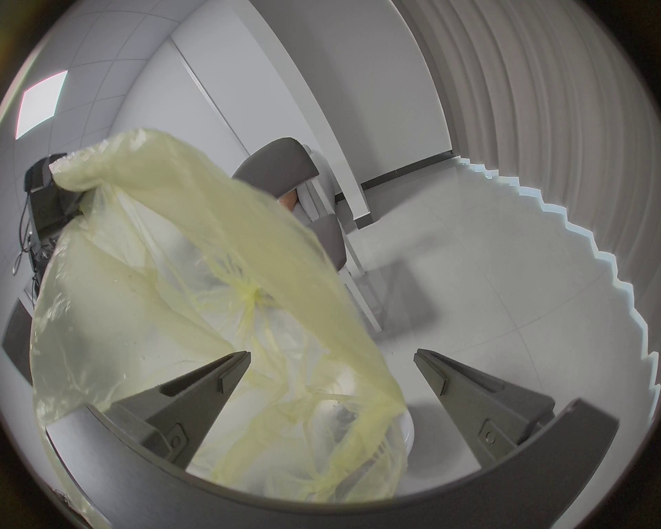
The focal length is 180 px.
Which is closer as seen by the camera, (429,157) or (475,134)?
(475,134)

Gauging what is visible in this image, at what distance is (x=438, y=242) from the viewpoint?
2.986ft

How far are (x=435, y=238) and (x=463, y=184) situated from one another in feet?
2.316

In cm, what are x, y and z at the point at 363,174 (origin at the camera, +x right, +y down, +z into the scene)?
(35.1, -97.2, 176.4)

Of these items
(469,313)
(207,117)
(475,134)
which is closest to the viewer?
(469,313)

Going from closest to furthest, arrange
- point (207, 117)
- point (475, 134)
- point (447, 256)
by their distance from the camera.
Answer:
1. point (447, 256)
2. point (475, 134)
3. point (207, 117)

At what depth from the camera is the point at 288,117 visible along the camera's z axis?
4.613ft

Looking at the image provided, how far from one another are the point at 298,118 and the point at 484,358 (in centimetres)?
213.0

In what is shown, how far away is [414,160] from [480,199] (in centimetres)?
93.6

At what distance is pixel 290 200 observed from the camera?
1.203 m

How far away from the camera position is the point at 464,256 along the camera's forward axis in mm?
766

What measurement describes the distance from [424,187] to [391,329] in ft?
4.219

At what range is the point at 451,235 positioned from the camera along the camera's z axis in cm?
89.1

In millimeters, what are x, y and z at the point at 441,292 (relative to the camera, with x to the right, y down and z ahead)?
(493, 121, 709)

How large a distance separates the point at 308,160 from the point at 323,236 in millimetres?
305

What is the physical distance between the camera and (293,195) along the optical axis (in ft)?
3.937

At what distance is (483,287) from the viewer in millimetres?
615

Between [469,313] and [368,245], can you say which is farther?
[368,245]

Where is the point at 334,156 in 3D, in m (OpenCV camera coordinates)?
(0.028, -0.706, 1.048)

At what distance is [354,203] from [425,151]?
3.724 ft

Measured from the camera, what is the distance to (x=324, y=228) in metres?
0.660

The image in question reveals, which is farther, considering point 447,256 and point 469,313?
point 447,256

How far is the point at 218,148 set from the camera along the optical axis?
1.596 m
